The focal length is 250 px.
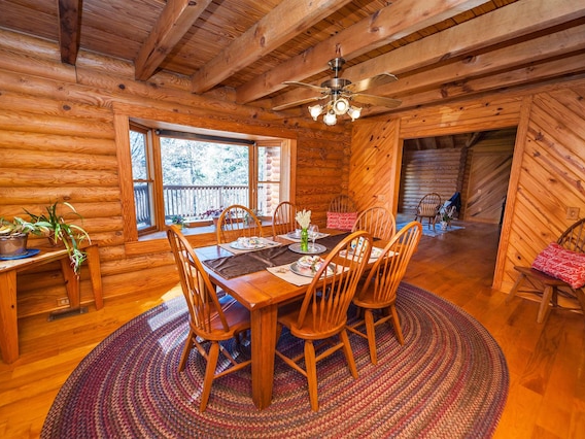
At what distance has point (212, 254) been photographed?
80.8 inches

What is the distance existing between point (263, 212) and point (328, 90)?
2.69 metres

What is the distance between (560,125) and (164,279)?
484cm

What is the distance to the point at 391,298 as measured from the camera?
2004 millimetres

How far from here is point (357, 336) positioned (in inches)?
90.3

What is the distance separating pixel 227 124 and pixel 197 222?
5.24ft

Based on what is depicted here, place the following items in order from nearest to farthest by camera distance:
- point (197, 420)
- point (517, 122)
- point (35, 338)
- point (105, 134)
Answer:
point (197, 420)
point (35, 338)
point (105, 134)
point (517, 122)

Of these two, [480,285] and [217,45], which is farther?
[480,285]

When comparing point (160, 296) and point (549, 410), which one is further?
point (160, 296)

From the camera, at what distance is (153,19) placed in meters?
1.90

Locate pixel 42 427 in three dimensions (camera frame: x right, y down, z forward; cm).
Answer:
(-138, 115, 135)

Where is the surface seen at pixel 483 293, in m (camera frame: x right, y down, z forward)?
(2.35, 0.91, 3.18)

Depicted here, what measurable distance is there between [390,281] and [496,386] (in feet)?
3.14

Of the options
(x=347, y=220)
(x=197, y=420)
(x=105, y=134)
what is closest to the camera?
(x=197, y=420)

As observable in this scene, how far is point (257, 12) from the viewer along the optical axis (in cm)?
184

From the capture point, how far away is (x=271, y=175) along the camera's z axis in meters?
4.24

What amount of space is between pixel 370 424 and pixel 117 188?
303 centimetres

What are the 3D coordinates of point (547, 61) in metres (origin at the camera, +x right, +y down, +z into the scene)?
(2.44, -1.52, 2.49)

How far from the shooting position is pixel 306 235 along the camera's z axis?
6.71ft

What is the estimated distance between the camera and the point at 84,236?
8.03ft

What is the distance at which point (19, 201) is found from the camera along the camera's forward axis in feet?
7.27

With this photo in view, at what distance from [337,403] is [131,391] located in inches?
52.4

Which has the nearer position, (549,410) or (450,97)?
(549,410)
